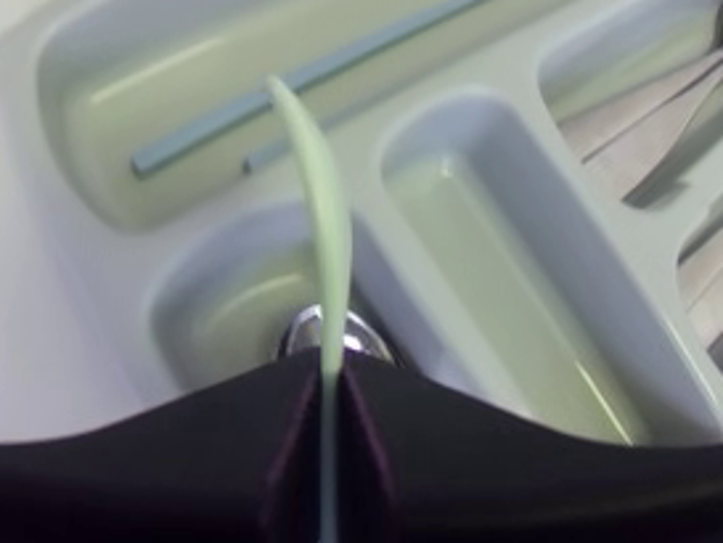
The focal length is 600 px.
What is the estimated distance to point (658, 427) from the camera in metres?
0.158

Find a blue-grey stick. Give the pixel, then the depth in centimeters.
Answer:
(342, 59), 19.4 centimeters

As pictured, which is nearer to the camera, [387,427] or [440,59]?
[387,427]

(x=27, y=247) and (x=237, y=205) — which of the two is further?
(x=27, y=247)

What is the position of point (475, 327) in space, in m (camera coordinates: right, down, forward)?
(0.027, 0.013, 0.139)

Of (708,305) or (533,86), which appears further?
(708,305)

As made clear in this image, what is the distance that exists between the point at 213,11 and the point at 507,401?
0.493ft

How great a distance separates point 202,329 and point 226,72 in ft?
0.281

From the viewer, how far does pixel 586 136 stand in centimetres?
20.2

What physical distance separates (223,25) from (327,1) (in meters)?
0.040

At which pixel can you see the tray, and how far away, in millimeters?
(48, 49), 150 millimeters

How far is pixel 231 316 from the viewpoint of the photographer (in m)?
0.166

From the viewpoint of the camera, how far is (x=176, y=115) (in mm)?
181

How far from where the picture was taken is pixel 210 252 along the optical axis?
14.4cm

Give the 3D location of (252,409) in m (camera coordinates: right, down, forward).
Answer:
(-0.014, 0.018, 0.076)

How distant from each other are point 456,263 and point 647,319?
57 millimetres

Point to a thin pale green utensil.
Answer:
(324,245)

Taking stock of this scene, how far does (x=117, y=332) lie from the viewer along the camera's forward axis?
0.438 ft

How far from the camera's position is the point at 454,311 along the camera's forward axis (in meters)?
0.140

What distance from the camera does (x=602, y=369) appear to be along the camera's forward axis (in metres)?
0.168
